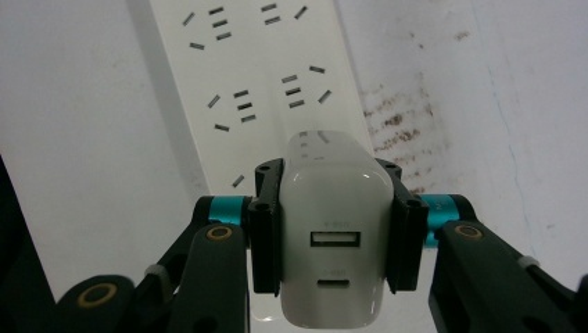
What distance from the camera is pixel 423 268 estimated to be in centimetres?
18.4

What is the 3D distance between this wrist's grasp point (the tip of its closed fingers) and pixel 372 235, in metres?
0.04

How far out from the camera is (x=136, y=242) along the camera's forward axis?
191mm

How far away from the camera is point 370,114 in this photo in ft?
0.58

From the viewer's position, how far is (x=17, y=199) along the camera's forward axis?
192 millimetres

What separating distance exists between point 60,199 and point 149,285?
0.17 m

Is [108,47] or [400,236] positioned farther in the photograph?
[108,47]

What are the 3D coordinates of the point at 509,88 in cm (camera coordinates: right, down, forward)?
(12.4, -4.5, 17.1)

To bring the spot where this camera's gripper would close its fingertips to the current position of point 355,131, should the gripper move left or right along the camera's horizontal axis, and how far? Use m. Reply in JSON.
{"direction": "right", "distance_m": 0.022}

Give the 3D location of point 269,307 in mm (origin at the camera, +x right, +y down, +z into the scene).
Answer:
(-13, 76, 162)

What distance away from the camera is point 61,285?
19.7 centimetres

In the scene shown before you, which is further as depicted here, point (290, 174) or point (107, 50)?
point (107, 50)

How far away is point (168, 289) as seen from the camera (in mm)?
67

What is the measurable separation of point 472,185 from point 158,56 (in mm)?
201

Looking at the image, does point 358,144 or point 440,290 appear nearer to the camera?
point 440,290

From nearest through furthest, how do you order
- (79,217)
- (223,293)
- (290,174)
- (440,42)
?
(223,293), (290,174), (440,42), (79,217)

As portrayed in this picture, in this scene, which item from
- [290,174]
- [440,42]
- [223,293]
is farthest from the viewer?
[440,42]

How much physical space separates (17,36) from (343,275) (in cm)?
23.3

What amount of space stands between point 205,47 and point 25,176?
14.9 cm

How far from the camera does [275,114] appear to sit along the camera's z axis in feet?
0.49

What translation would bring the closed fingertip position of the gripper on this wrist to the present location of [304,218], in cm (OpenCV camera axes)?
(-0.6, 0.7, -3.4)

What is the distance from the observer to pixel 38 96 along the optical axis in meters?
0.18

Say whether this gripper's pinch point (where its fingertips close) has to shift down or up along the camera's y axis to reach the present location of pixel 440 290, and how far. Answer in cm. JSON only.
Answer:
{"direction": "down", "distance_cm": 2.3}

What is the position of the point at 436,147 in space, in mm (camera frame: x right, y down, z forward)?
(84, -11, 176)

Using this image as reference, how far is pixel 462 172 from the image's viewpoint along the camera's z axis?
177mm

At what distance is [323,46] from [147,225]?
15.0 cm

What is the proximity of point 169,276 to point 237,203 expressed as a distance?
0.084 ft
